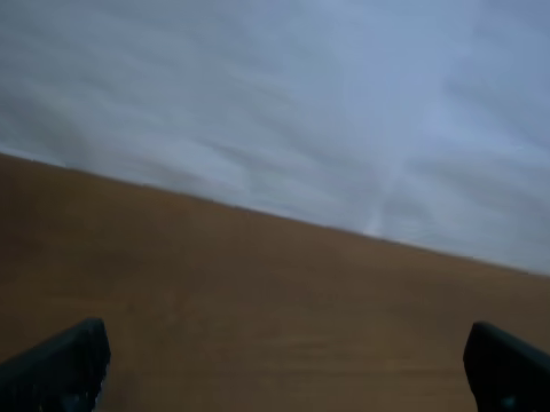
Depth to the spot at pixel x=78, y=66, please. 55.5 cm
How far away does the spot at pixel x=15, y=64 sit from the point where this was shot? 55.6 cm
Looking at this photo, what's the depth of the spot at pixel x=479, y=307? 62.4 cm
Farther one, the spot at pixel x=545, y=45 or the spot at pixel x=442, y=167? The spot at pixel x=442, y=167
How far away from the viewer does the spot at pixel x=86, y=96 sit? 58.0 cm
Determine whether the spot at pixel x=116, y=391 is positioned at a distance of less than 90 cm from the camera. Yes
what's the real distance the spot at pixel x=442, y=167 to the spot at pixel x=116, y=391 57.6 cm
